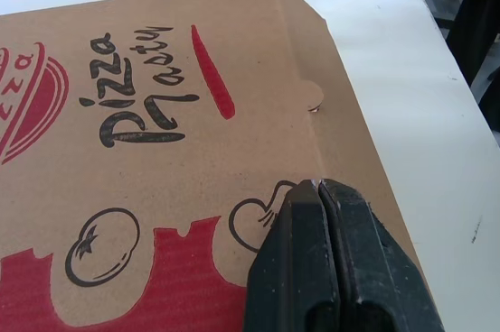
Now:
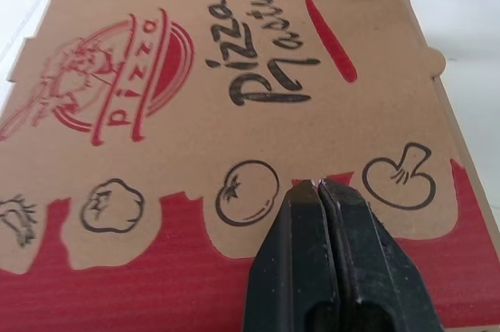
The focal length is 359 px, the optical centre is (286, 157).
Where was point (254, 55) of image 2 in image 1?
[132, 92]
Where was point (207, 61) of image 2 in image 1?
[81, 100]
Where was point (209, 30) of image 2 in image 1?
[88, 65]
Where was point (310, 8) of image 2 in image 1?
[196, 42]
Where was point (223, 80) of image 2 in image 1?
[95, 120]
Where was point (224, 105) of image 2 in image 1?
[92, 147]
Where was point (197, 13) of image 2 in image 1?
[78, 47]
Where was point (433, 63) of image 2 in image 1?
[311, 96]
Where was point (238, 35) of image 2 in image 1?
[118, 71]
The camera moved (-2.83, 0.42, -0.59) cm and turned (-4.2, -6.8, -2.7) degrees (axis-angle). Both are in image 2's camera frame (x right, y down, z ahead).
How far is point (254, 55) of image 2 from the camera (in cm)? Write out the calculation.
Match in image 1: (132, 92)
Lens distortion: small
Without the rotation = (132, 92) rotated by (4.2, 6.8, 2.7) degrees = (182, 62)
Parallax in x = 182 − 254 = -72 px
Pixels from centre = 182 − 286 = -104 px
Depth = (focal length × move right − pixels from centre × move ahead) / parallax = (359 × (-2.83) − (-104) × (-0.59)) / (-72) = (-1015.97 − 61.36) / (-72) = -1077.33 / (-72) = 15.0 cm
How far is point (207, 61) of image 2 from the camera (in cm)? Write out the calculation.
Match in image 1: (81, 100)
Lens distortion: small
Without the rotation = (81, 100) rotated by (4.2, 6.8, 2.7) degrees = (135, 68)
Parallax in x = 135 − 207 = -72 px
Pixels from centre = 135 − 286 = -151 px
Depth = (focal length × move right − pixels from centre × move ahead) / parallax = (359 × (-2.83) − (-151) × (-0.59)) / (-72) = (-1015.97 − 89.09) / (-72) = -1105.06 / (-72) = 15.3 cm
